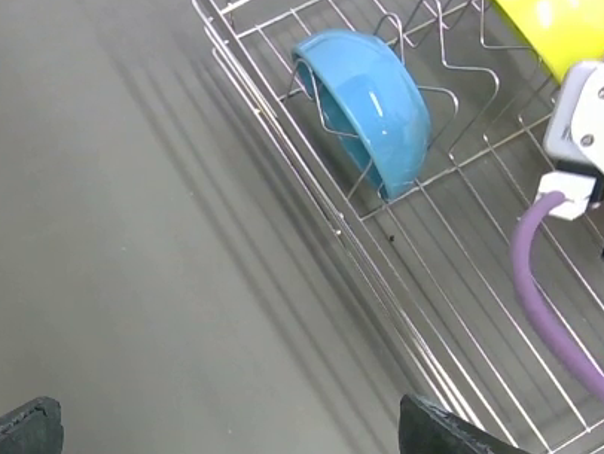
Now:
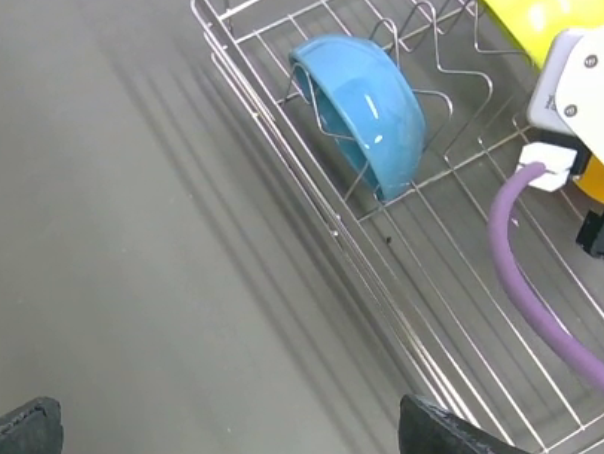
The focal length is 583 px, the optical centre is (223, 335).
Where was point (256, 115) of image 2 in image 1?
[258, 111]
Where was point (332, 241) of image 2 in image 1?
[334, 239]
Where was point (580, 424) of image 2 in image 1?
[586, 426]
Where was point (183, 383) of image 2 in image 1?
[184, 383]
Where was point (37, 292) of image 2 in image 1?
[36, 291]
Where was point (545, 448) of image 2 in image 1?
[550, 450]
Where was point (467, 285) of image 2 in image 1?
[472, 284]
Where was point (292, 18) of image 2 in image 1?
[294, 12]
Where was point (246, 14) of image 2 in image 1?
[247, 8]
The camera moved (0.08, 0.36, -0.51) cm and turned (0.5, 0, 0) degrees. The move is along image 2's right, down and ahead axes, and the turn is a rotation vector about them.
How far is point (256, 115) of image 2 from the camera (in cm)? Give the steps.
Same point in image 1: (258, 111)
Lens distortion: small
Without the rotation = (258, 111) rotated by (-0.5, 0, 0) degrees = (258, 117)
Parallax in x = 258 − 256 = 2 px, too small to triangulate
Depth by eye ≈ 45.1 cm
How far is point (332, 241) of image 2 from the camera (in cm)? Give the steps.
Same point in image 1: (334, 239)
Lens distortion: small
Without the rotation = (334, 239) rotated by (-0.5, 0, 0) degrees = (334, 244)
Parallax in y = 244 − 241 = 3 px, too small to triangulate
Depth by eye ≈ 42.8 cm
